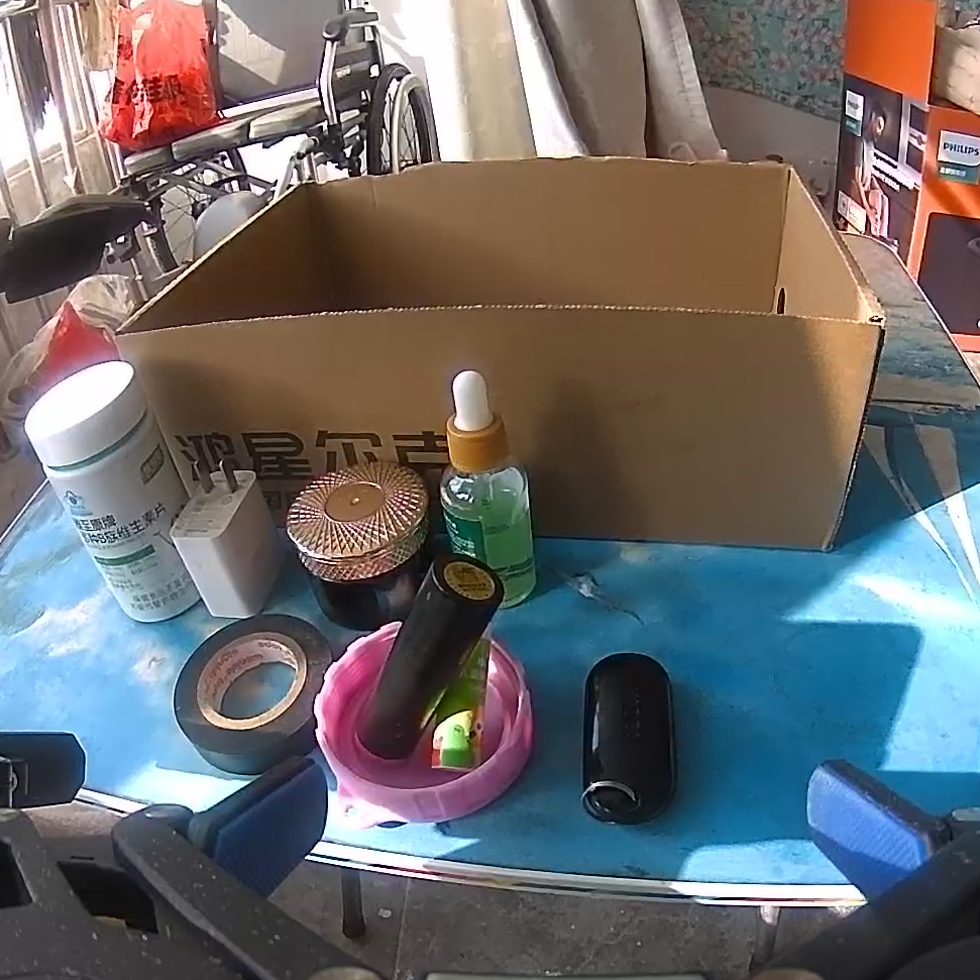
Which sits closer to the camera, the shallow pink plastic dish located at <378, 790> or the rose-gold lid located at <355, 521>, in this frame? the shallow pink plastic dish
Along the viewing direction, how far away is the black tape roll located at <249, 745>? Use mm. around 248mm
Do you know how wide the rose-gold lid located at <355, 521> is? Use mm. around 53mm
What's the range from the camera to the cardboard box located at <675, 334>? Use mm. around 251mm
